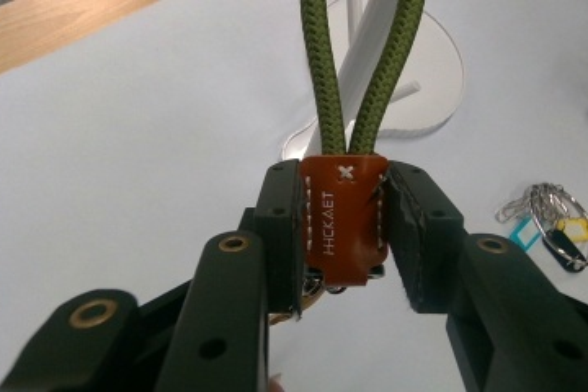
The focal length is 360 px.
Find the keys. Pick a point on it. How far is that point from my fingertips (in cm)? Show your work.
Where the fingertips would meet: at (337, 180), depth ≈ 10.8 cm
Keys: at (551, 221), depth ≈ 34.2 cm
Forward = object depth - fingertip depth = 34.2 - 10.8 = 23.4 cm
Right of the fingertips ≈ 21.8 cm
Down from the fingertips ≈ 2.9 cm
Straight-line distance = √(forward² + right² + down²) = √(23.4² + 21.8² + 2.9²) = 32.1 cm
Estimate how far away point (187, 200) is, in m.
0.282
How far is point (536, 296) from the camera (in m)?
0.060
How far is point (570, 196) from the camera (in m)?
0.364
